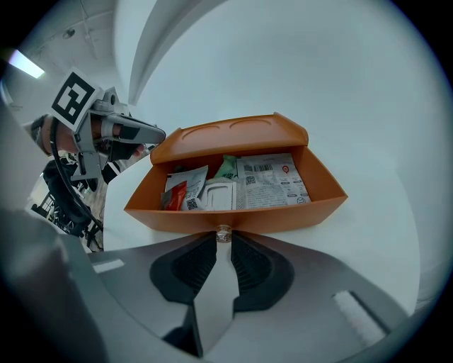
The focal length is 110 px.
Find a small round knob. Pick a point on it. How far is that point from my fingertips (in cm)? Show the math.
Where the fingertips would meet: pixel (220, 230), depth ≈ 10.7 cm
Small round knob: pixel (224, 232), depth ≈ 8.9 cm
Forward = object depth - fingertip depth = 8.9 - 10.7 = -1.8 cm
Right of the fingertips ≈ 0.4 cm
Down from the fingertips ≈ -0.7 cm
Straight-line distance = √(forward² + right² + down²) = √((-1.8)² + 0.4² + (-0.7)²) = 2.0 cm
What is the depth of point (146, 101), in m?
1.25
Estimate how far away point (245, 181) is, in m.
0.15
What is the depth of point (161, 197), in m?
0.15
